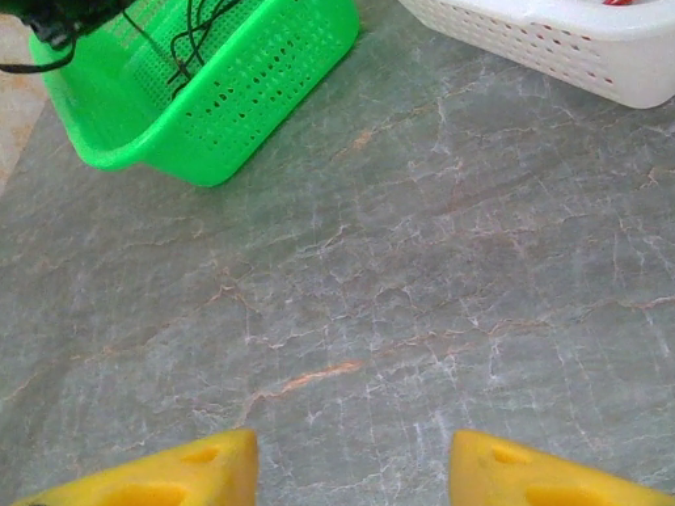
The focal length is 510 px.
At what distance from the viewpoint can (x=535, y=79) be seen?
322mm

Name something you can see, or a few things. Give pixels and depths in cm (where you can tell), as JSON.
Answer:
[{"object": "white basket", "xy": [560, 32]}, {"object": "green basket", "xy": [256, 70], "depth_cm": 36.9}]

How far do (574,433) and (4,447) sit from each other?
1.507 feet

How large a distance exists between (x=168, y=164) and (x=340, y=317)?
178mm

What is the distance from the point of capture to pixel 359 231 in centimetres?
34.3

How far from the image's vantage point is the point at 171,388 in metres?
0.372

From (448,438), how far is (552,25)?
19.7 centimetres

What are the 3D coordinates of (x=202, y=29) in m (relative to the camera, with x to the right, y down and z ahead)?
(-0.145, -0.241, 0.558)

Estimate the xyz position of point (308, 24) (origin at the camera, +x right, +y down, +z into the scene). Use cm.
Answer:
(-2.1, -16.6, 37.4)

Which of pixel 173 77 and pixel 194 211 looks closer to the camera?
pixel 194 211

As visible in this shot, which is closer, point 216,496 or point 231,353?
point 216,496

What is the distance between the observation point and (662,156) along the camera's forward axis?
0.856 ft

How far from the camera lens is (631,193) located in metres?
0.262

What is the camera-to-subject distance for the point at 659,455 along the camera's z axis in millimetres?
210

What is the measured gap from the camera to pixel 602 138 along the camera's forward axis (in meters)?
0.282

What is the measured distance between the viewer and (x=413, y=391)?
0.278 m

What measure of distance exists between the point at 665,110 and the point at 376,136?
7.09 inches

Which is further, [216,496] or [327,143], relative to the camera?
[327,143]
